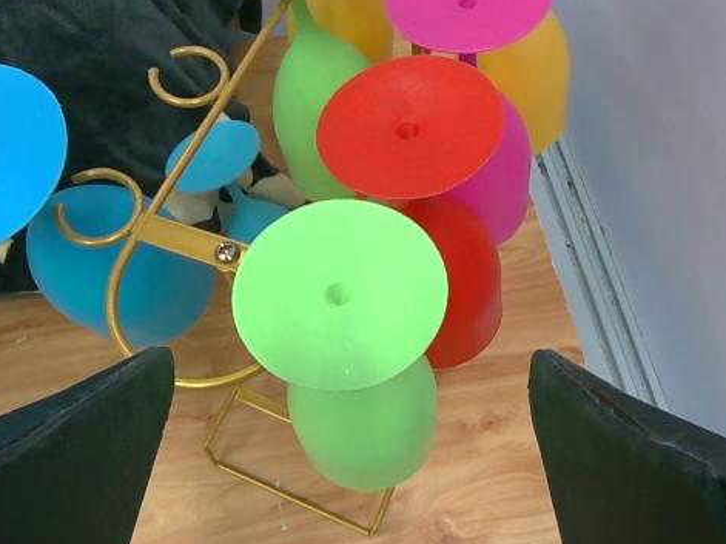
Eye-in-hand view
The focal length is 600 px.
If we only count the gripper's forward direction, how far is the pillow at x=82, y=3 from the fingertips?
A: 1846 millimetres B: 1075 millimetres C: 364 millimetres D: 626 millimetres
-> C: 364 millimetres
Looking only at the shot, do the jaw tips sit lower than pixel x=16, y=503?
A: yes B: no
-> B: no
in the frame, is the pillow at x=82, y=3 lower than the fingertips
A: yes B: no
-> B: no
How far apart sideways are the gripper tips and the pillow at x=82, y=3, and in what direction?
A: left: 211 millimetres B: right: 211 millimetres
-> A: left: 211 millimetres
